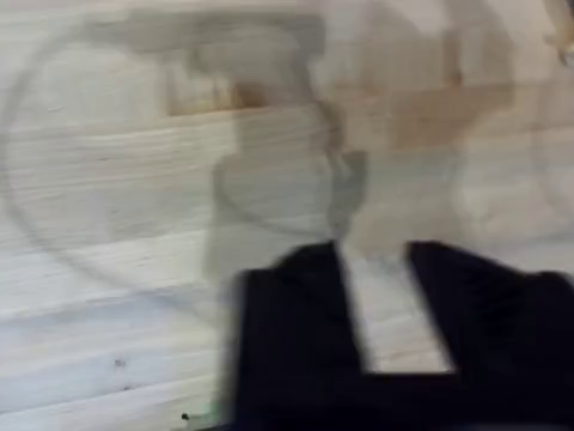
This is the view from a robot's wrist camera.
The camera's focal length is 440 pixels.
Input: I'd like the distance from the camera to the spot at pixel (187, 141). (in centimetres) Tell me briefly.
Output: 33.1 centimeters or so.
Input: I'd like the distance from the camera to the spot at pixel (373, 273). (in centimetres) Tell me briefly.
Output: 39.7 centimeters or so.
Input: I'd like the distance from the camera to the spot at pixel (123, 99). (in centimetres) Tell me briefly.
Output: 31.4 centimeters or so.
Input: I'd like the distance from the camera to the spot at pixel (163, 380). (in centimetres) Tell me briefly.
Output: 38.3 centimeters or so.
Input: I'd like the distance from the camera to the spot at pixel (392, 110). (in centimetres) Tell me briefly.
Output: 35.9 centimeters or so.
Input: I'd like the distance from the camera to the spot at pixel (464, 165). (in centimetres) Tell me briefly.
Output: 38.6 centimeters or so.
Input: Please tell me the depth of the spot at pixel (178, 244) as seen from the camera. (in centimetres) Tell me briefly.
Output: The camera is 35.2 centimeters from the spot at pixel (178, 244).
Input: Compute the norm of the vector from the spot at pixel (187, 141) to the spot at pixel (178, 244). (in centimetres) Tell me briefly.
Output: Just about 8.4 centimeters.
